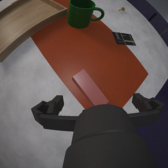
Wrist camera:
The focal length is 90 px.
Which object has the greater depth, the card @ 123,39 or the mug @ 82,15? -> the card
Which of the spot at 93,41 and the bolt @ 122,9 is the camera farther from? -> the bolt @ 122,9
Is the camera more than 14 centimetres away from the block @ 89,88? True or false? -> true
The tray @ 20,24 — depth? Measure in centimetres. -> 22.4 centimetres
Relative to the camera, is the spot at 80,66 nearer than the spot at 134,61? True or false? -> true
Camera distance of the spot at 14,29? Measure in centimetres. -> 21.7 centimetres
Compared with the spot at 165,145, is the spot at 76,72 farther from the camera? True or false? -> false
